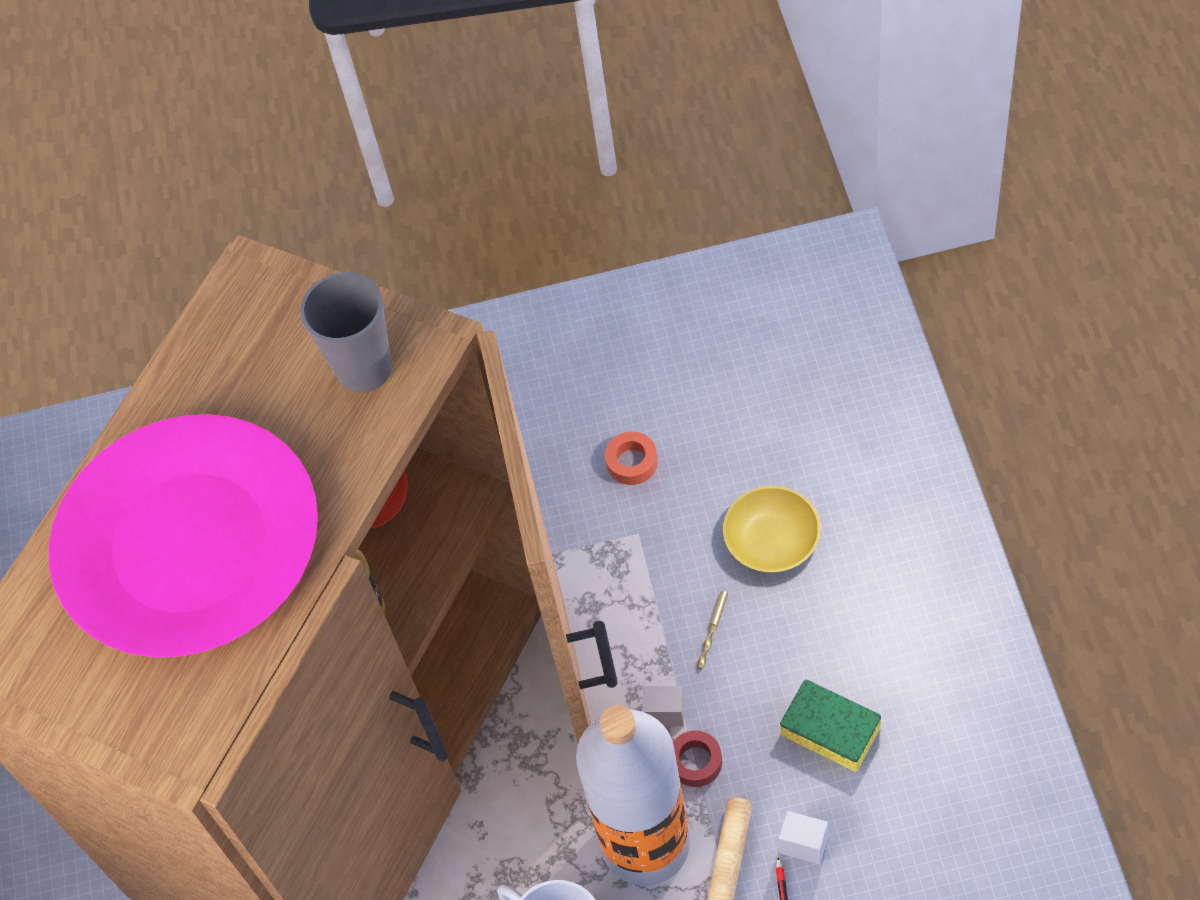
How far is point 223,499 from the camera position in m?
1.67

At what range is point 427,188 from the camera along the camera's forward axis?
3.48m

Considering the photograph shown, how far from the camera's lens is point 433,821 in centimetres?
203.0

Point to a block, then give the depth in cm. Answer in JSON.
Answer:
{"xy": [803, 837], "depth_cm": 197.8}

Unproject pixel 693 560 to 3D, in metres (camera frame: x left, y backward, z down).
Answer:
(-0.099, -2.187, 0.117)

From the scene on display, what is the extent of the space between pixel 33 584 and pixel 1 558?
0.65 m

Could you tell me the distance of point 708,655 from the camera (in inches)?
83.87

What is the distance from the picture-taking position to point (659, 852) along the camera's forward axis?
76.48 inches

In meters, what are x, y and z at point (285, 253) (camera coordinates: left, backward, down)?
(0.273, -1.792, -0.171)

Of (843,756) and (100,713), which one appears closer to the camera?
(100,713)

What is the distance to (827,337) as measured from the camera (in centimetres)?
231.0

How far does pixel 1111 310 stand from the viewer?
127.27 inches

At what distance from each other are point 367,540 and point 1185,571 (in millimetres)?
1515

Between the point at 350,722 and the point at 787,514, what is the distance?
638 millimetres

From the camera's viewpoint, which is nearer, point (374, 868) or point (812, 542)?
point (374, 868)

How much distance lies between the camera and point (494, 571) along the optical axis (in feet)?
7.08

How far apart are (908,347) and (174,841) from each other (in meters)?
1.02

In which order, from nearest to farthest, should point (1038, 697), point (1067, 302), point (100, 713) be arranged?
point (100, 713), point (1038, 697), point (1067, 302)
